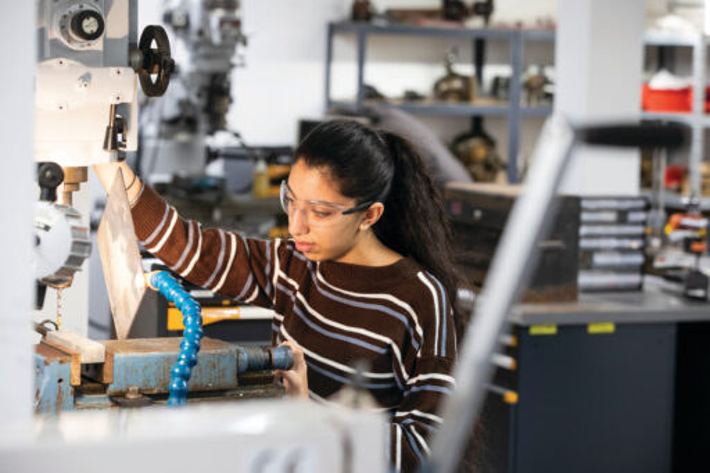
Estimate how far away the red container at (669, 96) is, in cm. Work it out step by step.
Edges: (641, 97), (691, 100)
Actual span ≈ 24.5 cm
Apparent span = √((691 − 641)² + (100 − 97)²) = 50 px
Focal length ≈ 1450 px
Depth = focal length × actual span ÷ apparent span = 1450 × 24.5 ÷ 50 = 710.5 cm
